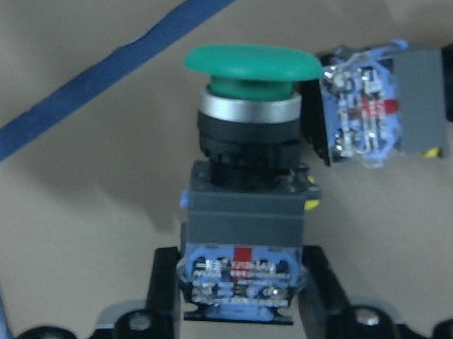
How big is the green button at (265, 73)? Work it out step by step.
True span ≈ 3.4 cm
Opposite edges: (196, 71), (320, 75)
Span in pixels = sqrt((320 - 196)^2 + (75 - 71)^2) = 124 px
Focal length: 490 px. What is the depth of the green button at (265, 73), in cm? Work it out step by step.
Depth = focal length * true span / span in pixels = 490 * 3.4 / 124 = 13.4 cm
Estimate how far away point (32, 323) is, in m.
0.191
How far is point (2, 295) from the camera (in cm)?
18.8
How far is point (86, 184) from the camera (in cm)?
18.2
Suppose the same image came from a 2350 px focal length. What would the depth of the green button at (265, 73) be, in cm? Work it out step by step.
Depth = focal length * true span / span in pixels = 2350 * 3.4 / 124 = 64.4 cm
